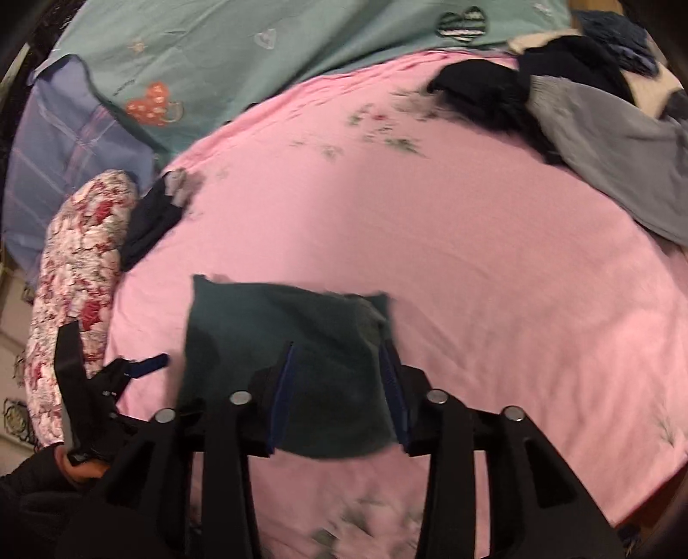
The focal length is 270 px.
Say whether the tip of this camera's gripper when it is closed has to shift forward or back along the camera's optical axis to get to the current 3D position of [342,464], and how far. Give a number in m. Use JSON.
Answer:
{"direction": "forward", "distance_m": 0.045}

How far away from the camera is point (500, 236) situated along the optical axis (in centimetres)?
21.7

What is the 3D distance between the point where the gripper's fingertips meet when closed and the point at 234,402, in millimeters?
66

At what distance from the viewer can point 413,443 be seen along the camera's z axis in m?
0.063

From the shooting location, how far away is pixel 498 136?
0.269 meters

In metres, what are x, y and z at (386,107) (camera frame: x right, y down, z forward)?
(0.076, -0.285, 0.362)

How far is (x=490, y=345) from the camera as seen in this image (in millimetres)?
179

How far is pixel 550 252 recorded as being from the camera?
0.188m

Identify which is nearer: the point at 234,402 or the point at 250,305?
the point at 234,402

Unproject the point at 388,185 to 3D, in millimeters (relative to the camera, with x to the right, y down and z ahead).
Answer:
(57, -113, 296)

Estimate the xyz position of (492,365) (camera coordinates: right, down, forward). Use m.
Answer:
(0.117, 0.065, 0.171)

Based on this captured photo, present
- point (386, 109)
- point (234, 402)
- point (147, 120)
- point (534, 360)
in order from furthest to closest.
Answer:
point (147, 120)
point (386, 109)
point (534, 360)
point (234, 402)

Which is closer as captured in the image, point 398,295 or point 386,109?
point 398,295

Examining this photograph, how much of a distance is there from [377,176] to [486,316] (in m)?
0.210

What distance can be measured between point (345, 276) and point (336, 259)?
0.025 meters

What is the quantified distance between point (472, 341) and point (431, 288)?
60mm

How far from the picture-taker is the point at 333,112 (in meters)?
0.404

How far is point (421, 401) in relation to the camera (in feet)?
0.249

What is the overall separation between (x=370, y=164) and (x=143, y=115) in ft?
2.022

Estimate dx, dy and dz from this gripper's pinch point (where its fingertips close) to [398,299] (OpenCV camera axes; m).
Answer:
(0.050, -0.020, 0.100)

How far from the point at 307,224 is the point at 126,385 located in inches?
11.25

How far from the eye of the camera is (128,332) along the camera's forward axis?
0.386m

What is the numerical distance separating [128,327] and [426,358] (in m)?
0.528

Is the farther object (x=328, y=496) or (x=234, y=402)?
(x=328, y=496)

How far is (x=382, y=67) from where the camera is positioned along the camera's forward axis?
1.295ft

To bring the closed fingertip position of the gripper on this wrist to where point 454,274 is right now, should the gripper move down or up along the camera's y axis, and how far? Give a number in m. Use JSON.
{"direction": "up", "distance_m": 0.042}

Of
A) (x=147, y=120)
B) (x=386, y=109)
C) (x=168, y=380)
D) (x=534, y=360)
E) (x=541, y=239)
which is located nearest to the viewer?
(x=534, y=360)
